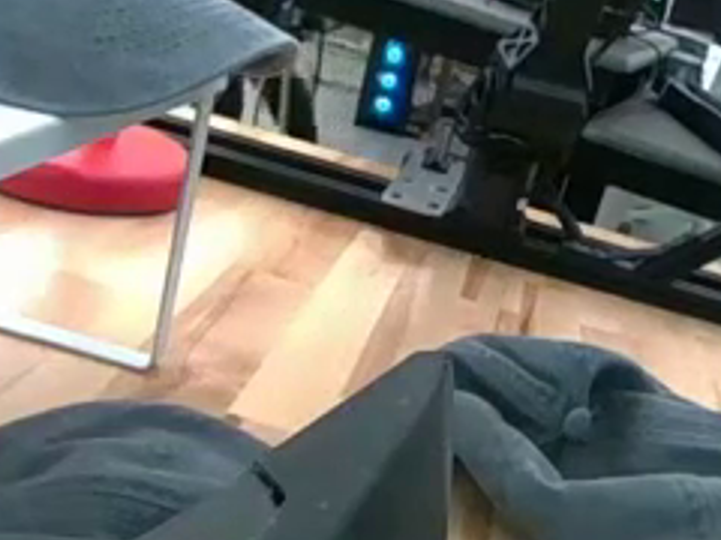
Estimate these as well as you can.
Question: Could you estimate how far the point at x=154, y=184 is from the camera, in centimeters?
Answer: Around 69.9 centimeters.

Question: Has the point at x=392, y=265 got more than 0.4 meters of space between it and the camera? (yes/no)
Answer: yes

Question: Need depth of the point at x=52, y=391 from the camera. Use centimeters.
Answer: The camera is 48.0 centimeters from the point at x=52, y=391.

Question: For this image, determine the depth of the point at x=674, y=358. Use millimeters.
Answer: Roughly 641 millimeters from the viewpoint.

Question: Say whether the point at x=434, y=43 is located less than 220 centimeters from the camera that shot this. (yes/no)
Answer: yes

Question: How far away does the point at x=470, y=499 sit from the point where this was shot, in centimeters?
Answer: 45.7 centimeters or so.

